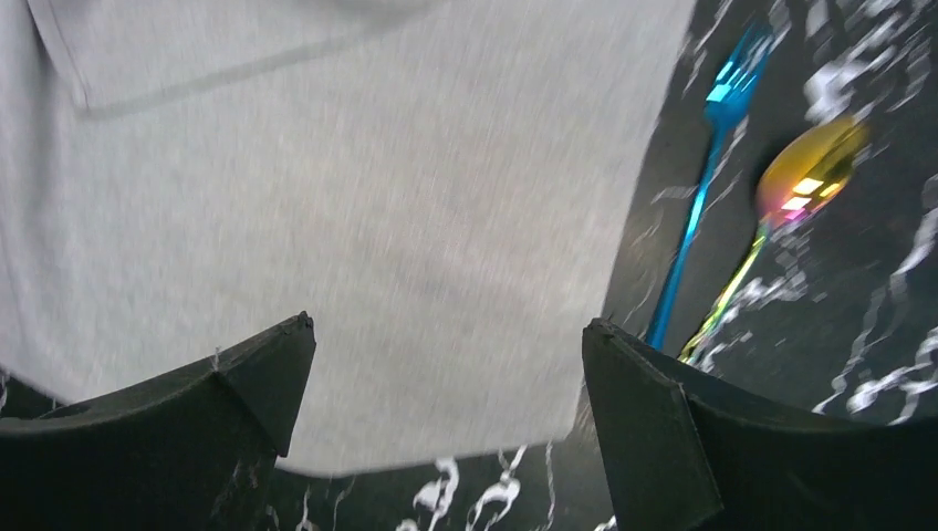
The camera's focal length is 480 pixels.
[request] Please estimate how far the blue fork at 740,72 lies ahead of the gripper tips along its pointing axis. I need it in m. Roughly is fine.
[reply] 0.20 m
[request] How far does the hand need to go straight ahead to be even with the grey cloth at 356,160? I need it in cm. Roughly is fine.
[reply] 17 cm
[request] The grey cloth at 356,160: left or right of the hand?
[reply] left
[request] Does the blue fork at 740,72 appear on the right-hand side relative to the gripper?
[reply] yes
